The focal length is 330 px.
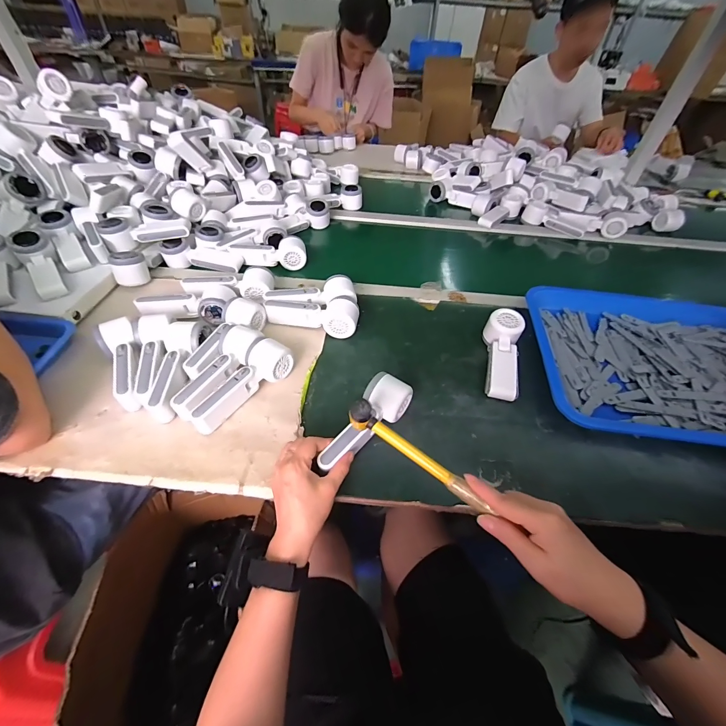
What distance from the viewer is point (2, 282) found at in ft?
1.88

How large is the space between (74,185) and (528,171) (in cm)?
120.7

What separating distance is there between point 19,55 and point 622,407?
1.84 meters

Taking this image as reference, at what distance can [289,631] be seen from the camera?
1.042 feet

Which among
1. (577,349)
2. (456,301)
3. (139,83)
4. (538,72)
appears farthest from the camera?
(538,72)

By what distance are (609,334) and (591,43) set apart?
55.67 inches

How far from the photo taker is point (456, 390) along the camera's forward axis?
20.71 inches

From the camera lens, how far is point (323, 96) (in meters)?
1.47

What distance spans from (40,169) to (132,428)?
65.5 cm

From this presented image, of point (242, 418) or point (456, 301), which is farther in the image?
point (456, 301)

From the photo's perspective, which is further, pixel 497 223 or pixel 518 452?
pixel 497 223

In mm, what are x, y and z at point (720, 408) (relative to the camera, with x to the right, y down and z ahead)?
(534, 68, 492)

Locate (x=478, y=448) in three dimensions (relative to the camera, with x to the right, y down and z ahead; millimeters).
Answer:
(160, 120, 459)

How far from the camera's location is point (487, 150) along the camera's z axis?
108.7 cm

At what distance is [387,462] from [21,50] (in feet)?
5.37

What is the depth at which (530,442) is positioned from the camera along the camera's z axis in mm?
467

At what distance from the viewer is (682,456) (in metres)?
0.46

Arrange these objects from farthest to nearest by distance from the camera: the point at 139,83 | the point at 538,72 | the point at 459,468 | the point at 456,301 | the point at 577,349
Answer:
the point at 538,72 → the point at 139,83 → the point at 456,301 → the point at 577,349 → the point at 459,468

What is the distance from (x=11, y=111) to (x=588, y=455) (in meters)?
1.36

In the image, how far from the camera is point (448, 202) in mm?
1007

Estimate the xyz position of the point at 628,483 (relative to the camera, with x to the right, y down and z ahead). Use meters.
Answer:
(0.353, 0.160, 0.437)

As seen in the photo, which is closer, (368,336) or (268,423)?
(268,423)

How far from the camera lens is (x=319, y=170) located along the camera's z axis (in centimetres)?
101.9
